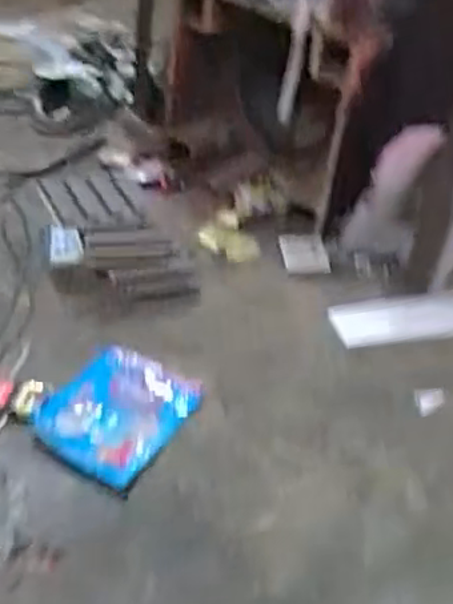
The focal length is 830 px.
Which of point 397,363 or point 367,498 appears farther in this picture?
point 397,363

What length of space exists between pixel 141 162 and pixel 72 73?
0.40m

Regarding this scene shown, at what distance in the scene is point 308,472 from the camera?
1.03 m

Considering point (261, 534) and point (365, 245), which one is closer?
point (261, 534)

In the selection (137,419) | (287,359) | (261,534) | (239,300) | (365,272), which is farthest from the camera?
(365,272)

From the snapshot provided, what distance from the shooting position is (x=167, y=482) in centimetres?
101.9

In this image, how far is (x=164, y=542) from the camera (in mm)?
959

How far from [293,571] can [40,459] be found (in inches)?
13.30

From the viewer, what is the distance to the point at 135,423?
1097 mm

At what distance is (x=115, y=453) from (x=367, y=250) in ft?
2.16

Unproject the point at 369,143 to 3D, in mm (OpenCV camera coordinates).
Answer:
(250, -277, 1437)

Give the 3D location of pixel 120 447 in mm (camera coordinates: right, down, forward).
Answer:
(-135, 186, 1063)

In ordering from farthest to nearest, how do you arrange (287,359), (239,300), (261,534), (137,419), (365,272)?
(365,272), (239,300), (287,359), (137,419), (261,534)

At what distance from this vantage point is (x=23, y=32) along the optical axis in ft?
6.59

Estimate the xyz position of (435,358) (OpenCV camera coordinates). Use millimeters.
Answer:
(320, 86, 1276)

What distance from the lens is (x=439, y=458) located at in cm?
113.6

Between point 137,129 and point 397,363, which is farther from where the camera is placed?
point 137,129

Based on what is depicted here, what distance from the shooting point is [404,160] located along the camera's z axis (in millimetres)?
1321

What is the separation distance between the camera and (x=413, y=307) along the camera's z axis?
1370mm

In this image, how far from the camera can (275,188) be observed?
1.55 meters

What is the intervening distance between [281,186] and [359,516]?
70.7 centimetres

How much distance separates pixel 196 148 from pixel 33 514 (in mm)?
850

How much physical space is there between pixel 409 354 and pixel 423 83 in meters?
0.47
